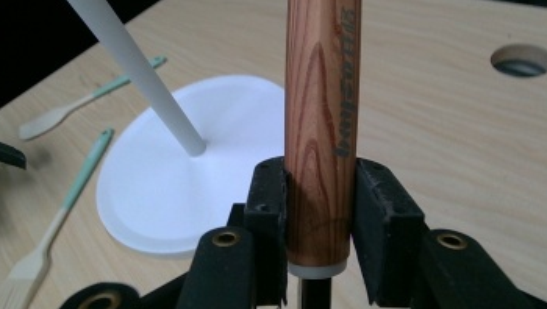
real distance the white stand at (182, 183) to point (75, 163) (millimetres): 159
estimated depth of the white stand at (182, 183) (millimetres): 306
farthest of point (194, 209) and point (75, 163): point (75, 163)
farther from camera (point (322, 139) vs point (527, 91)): point (527, 91)
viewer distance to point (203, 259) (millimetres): 62
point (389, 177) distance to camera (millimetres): 87
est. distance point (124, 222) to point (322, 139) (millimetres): 261
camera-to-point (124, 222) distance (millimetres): 297
